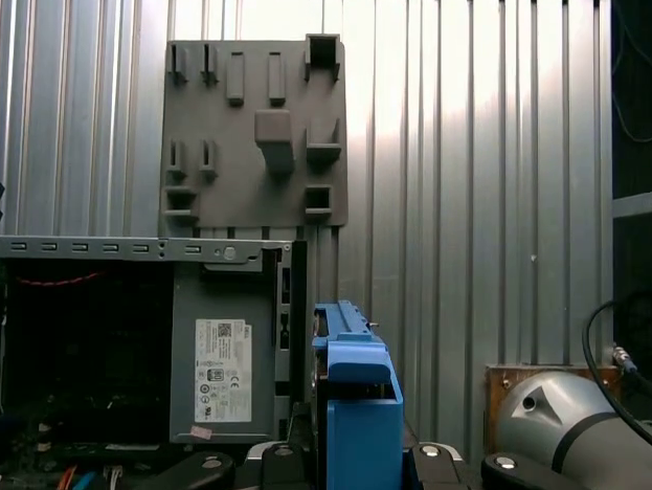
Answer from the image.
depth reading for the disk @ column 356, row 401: 11 cm
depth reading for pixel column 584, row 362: 49 cm
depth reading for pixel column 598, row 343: 49 cm
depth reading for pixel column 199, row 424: 31 cm
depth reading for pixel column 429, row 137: 49 cm
